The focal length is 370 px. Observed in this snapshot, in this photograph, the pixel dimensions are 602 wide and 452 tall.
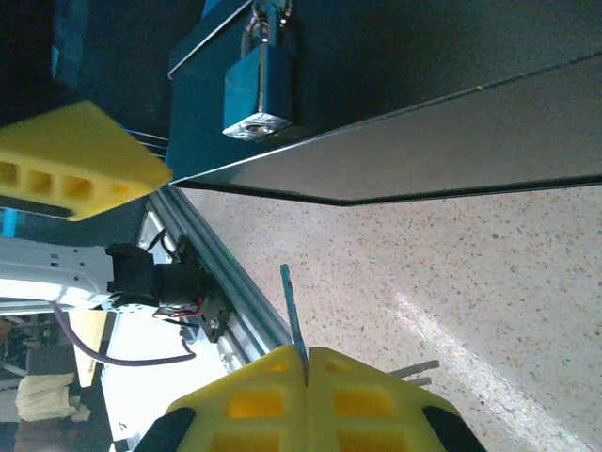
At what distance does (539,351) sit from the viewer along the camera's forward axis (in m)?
0.221

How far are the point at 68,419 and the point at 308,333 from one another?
3.295 metres

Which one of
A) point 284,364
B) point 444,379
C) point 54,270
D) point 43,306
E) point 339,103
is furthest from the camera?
point 43,306

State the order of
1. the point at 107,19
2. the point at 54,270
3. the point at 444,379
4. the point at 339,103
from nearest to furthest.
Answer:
the point at 339,103, the point at 444,379, the point at 54,270, the point at 107,19

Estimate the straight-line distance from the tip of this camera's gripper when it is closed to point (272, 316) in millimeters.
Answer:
342

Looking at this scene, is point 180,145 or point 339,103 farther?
point 180,145

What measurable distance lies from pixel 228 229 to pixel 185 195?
173mm

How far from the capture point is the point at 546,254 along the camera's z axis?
0.222 m

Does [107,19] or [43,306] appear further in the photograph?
[107,19]

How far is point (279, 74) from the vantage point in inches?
5.17

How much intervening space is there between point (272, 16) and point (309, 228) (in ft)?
0.873

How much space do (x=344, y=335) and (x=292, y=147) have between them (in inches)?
9.58

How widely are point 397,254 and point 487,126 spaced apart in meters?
0.201

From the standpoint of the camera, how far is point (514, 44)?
0.259 feet

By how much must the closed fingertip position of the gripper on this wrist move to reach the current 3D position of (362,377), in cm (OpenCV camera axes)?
(1.1, -0.5, -1.9)

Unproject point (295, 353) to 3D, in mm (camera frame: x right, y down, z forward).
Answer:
(-2, 29, 85)

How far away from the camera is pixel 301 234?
0.398 m

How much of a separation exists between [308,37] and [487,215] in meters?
0.183

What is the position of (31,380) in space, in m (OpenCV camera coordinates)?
(-2.088, 1.164, 2.808)

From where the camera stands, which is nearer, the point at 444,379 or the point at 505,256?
the point at 505,256

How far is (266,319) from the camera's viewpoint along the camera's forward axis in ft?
1.428

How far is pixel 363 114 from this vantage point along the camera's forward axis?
0.111 metres

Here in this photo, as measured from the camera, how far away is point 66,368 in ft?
10.774

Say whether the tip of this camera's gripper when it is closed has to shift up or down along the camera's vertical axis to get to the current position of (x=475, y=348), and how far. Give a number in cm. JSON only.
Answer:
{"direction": "down", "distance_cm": 4.7}

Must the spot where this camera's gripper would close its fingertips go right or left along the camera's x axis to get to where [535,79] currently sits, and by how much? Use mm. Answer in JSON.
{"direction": "right", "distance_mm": 49}

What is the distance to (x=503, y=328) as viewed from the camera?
23.7cm

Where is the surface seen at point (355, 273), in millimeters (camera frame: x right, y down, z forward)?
(48, 40, 336)
